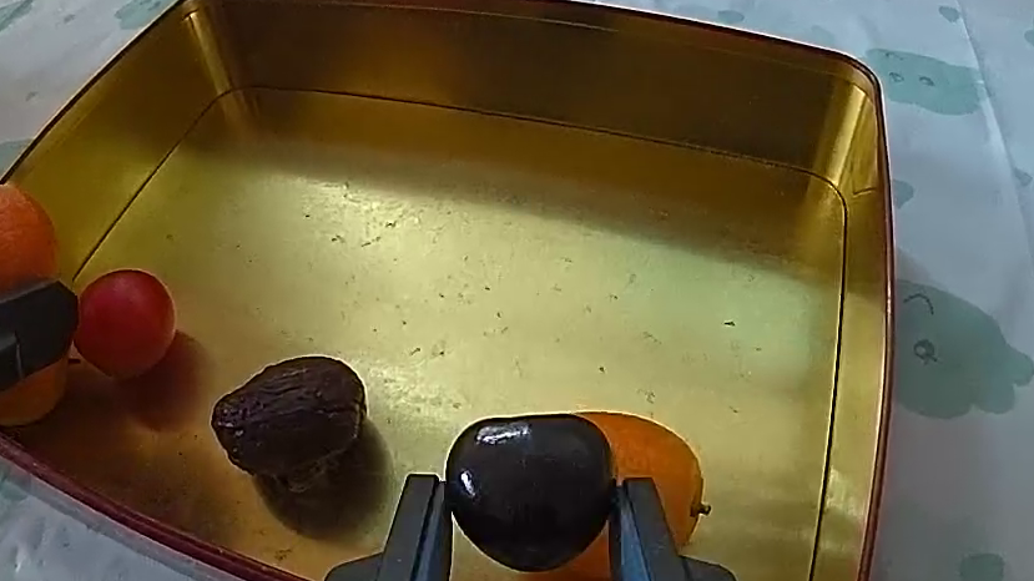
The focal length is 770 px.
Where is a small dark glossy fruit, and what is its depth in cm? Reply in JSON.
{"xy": [528, 484], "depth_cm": 11.2}
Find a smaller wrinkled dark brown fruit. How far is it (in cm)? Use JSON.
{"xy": [298, 412], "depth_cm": 16.3}
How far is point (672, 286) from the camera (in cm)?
21.3
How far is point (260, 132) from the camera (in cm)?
26.5
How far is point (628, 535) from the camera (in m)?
0.106
